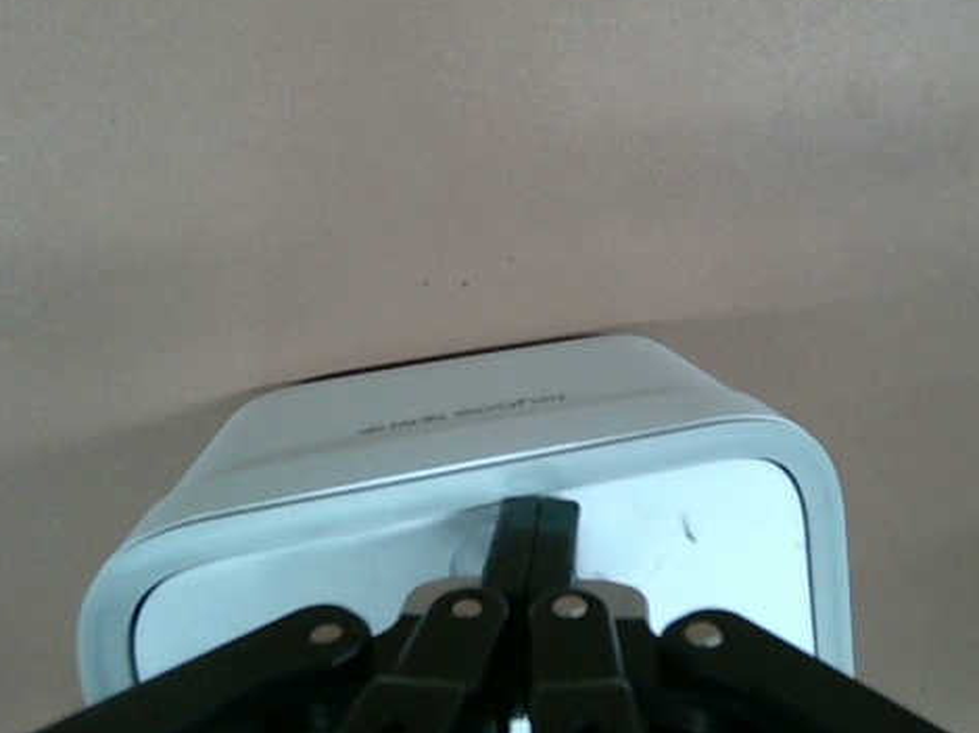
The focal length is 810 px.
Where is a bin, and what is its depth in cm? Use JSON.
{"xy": [437, 439], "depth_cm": 17.4}
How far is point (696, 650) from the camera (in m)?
0.107
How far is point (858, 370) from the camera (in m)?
0.296
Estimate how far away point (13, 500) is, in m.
0.242
